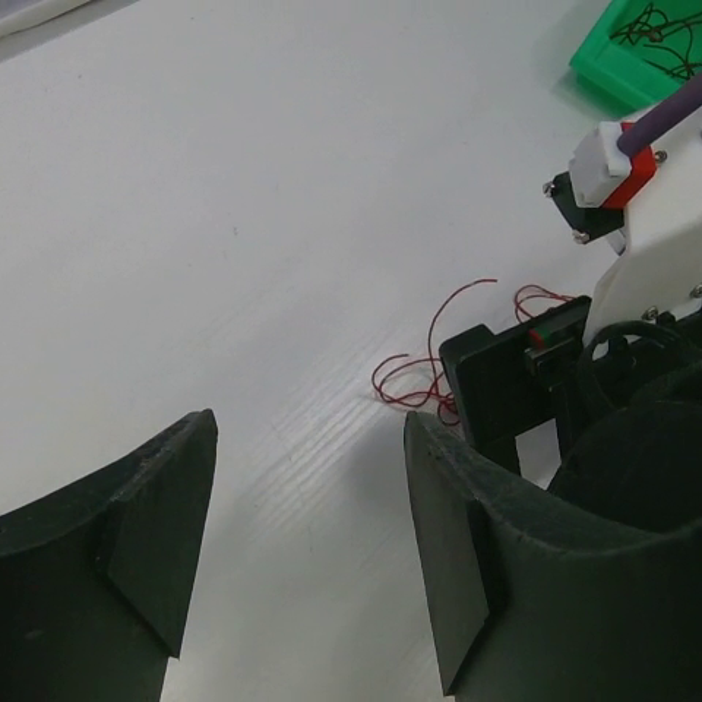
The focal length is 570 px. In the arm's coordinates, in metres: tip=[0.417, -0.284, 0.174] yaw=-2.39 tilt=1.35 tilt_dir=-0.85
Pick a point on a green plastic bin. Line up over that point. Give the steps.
Green plastic bin: pixel (614, 59)
Going straight down, the gripper lands at: (270, 527)
Gap right in the picture: about 0.236 m
Gap up in the picture: about 0.335 m
Picture right, in the arm's axes = (cos(yaw), sin(yaw)) = (cos(-2.39), sin(-2.39)) = (-0.731, -0.683)
Picture up, in the arm's axes = (-sin(yaw), cos(yaw)) = (0.683, -0.731)
Move = gap right * picture right + gap up * picture up = 0.236 * (-0.731, -0.683) + 0.335 * (0.683, -0.731) = (0.056, -0.406) m
Target = tip + move = (0.417, -0.284) + (0.056, -0.406) = (0.473, -0.690) m
Distance to move = sqrt(0.056^2 + (-0.406)^2) = 0.410 m
Lined up to begin with (within 0.02 m)? 0.410 >= 0.02, so no
